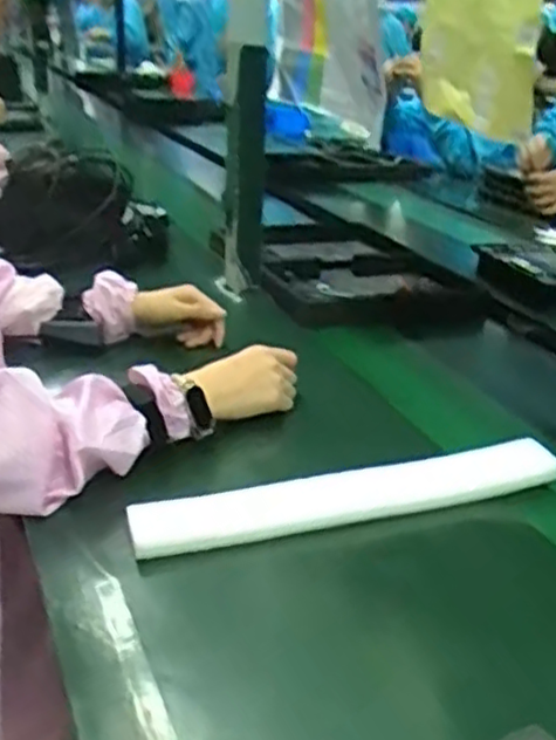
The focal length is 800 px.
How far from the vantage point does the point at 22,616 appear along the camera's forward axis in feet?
2.743

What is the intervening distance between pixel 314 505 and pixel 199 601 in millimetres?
120

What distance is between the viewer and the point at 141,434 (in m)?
0.731

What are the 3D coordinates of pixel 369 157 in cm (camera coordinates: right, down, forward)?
(25.2, -56.8, 230.2)

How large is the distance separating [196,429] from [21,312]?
0.328m

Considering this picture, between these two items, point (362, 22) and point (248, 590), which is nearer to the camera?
point (248, 590)

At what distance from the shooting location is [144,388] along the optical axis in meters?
0.768

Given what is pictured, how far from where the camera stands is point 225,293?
1.200 meters

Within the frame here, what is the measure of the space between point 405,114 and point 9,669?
6.684 feet

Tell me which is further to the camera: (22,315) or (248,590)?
(22,315)

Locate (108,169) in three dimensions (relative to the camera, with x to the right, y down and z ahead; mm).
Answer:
(-247, -287, 1248)

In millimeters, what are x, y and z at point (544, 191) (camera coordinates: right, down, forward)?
(583, -381, 1809)

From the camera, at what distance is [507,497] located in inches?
26.79

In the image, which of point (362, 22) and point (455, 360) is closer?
point (362, 22)

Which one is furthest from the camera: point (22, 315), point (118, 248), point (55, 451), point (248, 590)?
point (118, 248)

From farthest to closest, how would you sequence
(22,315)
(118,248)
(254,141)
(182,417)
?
(118,248), (254,141), (22,315), (182,417)

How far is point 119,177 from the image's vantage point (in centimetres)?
128.9

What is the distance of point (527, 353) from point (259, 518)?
2.134 ft

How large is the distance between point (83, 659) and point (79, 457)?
19.8 cm

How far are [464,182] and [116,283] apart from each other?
1.484 metres

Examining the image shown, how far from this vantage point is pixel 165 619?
0.598 metres

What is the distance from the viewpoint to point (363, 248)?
1.402 m

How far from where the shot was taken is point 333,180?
2228 millimetres
